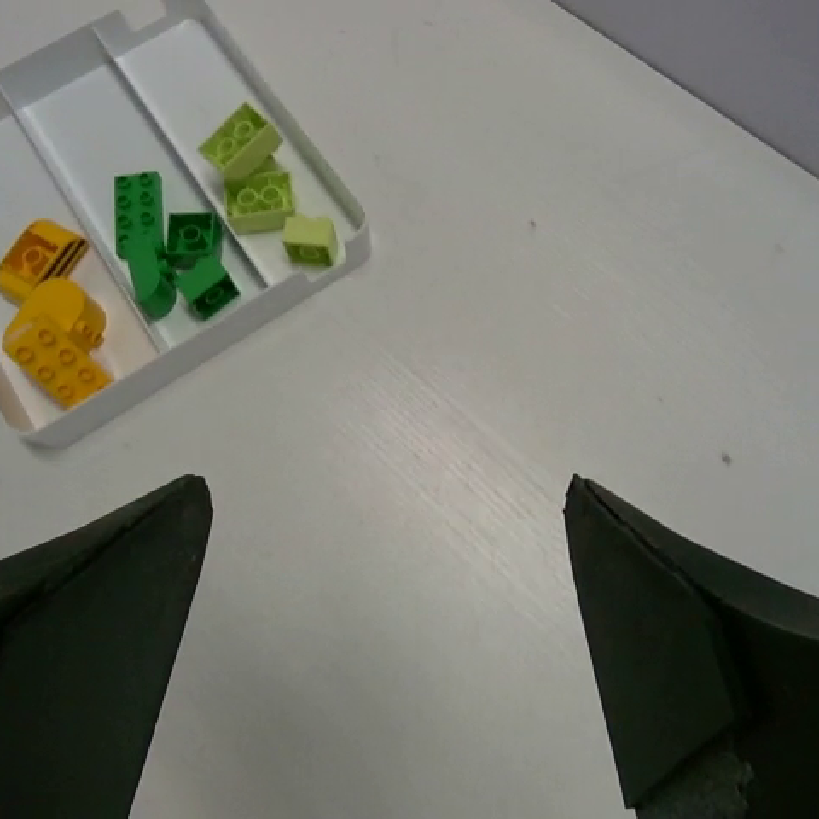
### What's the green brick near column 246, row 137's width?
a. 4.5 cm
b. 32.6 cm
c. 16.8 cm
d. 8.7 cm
a

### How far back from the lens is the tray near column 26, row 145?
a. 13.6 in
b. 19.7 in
b

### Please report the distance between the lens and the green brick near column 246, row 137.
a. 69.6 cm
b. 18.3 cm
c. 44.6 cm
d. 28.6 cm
c

